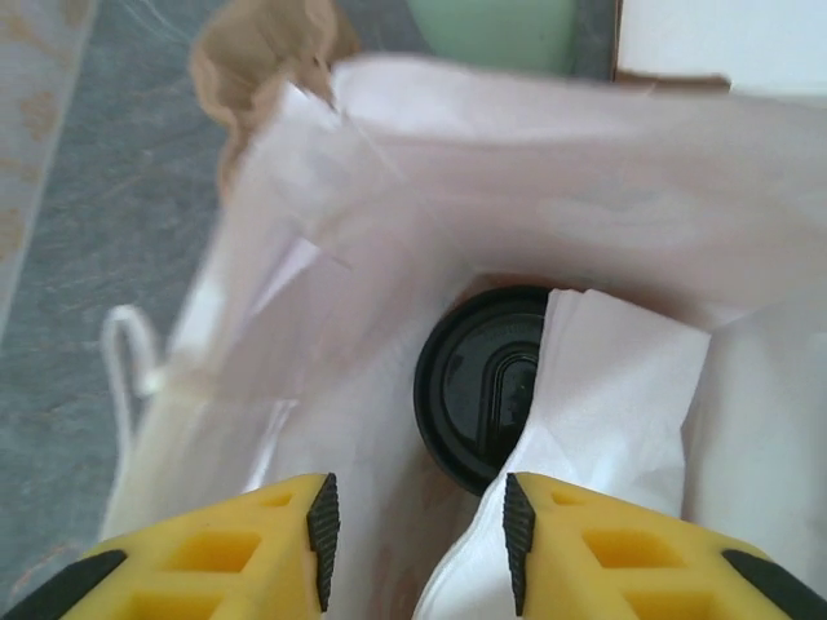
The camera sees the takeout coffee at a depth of eight inches.
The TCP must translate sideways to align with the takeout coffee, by one inch right.
